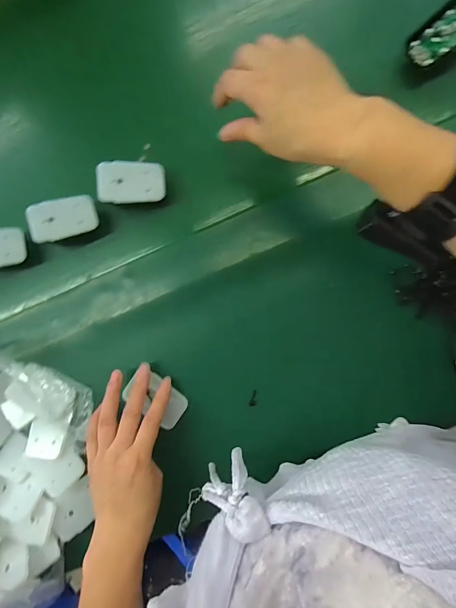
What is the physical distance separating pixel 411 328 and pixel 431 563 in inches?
9.31

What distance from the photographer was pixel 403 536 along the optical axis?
0.540ft

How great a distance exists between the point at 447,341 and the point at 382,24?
1.147ft

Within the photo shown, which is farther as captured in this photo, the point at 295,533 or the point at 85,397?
the point at 85,397

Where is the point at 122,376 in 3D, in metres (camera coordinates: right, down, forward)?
(-0.115, 0.079, 0.351)

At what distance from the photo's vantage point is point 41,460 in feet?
1.152

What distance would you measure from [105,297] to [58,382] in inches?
4.28

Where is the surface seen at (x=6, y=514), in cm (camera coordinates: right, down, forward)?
(-22.9, 21.7, 33.2)

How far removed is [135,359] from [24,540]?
0.214 m

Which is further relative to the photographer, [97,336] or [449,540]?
[97,336]

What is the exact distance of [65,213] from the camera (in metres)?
0.348

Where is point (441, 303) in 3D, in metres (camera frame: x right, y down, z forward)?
(0.220, 0.000, 0.331)

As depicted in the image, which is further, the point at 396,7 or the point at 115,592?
the point at 396,7

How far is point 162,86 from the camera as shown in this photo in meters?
0.565

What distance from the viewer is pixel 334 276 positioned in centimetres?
36.3

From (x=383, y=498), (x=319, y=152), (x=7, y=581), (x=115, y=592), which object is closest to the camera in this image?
(x=383, y=498)

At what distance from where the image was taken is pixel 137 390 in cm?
33.5

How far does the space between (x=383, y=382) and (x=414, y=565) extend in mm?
212

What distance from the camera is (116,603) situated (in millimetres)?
275

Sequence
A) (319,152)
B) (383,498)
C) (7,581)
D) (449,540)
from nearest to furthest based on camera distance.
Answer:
(449,540) < (383,498) < (319,152) < (7,581)

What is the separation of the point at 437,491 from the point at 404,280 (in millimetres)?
220

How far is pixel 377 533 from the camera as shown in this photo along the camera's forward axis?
0.561 ft

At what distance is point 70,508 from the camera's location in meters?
0.345
